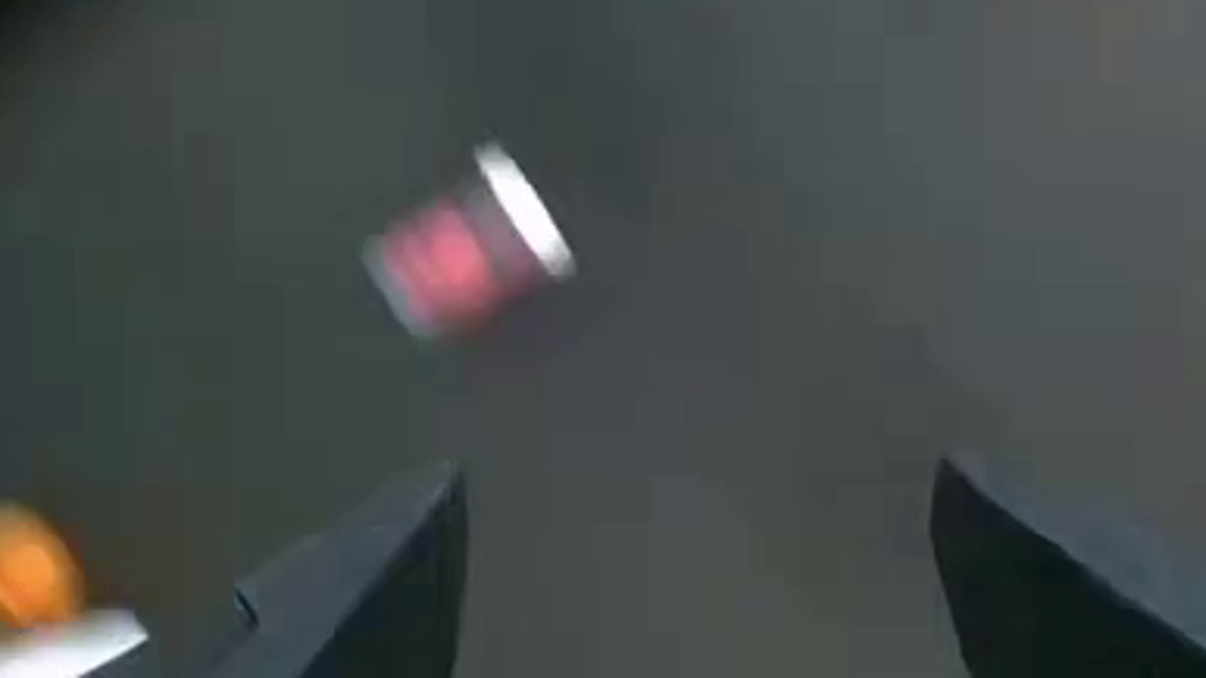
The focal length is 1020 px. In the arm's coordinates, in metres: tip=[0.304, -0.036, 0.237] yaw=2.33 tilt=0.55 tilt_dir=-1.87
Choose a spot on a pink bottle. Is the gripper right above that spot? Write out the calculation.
Pink bottle: pixel (470, 257)
Spot straight below the gripper: (867, 476)
Gap right in the picture ≈ -0.134 m
Gap up in the picture ≈ 0.076 m
Picture right, in the arm's axes = (cos(yaw), sin(yaw)) = (cos(2.33), sin(2.33)) = (-0.688, 0.725)
Picture up, in the arm's axes = (-sin(yaw), cos(yaw)) = (-0.725, -0.688)
Move = gap right * picture right + gap up * picture up = -0.134 * (-0.688, 0.725) + 0.076 * (-0.725, -0.688) = (0.037, -0.149) m
New position = tip + move = (0.304, -0.036) + (0.037, -0.149) = (0.341, -0.185) m
Distance to move = sqrt(0.037^2 + (-0.149)^2) = 0.154 m
Lined up (within 0.02 m)? 0.154 >= 0.02, so no
